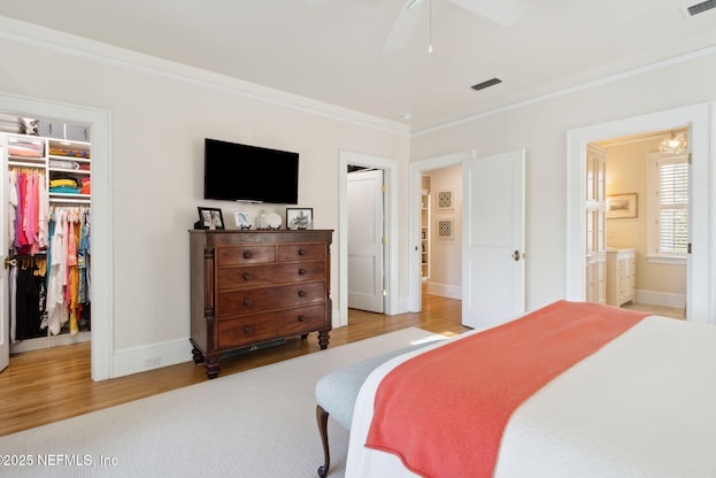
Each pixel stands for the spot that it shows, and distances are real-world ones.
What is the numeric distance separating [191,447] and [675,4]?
4.04 metres

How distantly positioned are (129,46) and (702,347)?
4108 mm

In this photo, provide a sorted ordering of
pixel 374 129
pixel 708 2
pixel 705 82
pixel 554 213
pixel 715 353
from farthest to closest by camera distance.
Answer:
pixel 374 129
pixel 554 213
pixel 705 82
pixel 708 2
pixel 715 353

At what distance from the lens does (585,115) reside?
3.36 metres

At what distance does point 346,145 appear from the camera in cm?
438

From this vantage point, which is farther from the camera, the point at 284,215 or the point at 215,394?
the point at 284,215

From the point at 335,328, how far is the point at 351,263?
134cm

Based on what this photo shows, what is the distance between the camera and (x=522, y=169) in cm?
370

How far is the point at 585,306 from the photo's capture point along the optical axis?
2250 millimetres

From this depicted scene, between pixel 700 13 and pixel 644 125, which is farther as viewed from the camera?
pixel 644 125

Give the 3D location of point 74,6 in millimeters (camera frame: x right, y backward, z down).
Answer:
(-1871, -2324, -1536)

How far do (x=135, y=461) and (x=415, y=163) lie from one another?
4310 millimetres

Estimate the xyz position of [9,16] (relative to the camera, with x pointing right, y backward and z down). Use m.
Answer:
(-2.39, -2.42, -1.53)

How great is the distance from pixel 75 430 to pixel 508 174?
4.17 meters

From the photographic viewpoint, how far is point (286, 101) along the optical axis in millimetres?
3818

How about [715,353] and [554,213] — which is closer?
[715,353]

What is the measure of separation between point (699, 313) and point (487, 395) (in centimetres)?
283

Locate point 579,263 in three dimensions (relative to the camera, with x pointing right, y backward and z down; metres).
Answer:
(2.15, -3.42, 0.24)

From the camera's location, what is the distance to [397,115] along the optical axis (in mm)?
4549

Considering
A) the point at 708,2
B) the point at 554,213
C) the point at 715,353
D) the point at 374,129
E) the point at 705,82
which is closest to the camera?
the point at 715,353

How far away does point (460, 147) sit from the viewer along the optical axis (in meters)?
4.43

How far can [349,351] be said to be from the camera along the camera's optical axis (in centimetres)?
347

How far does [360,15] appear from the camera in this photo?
7.98ft
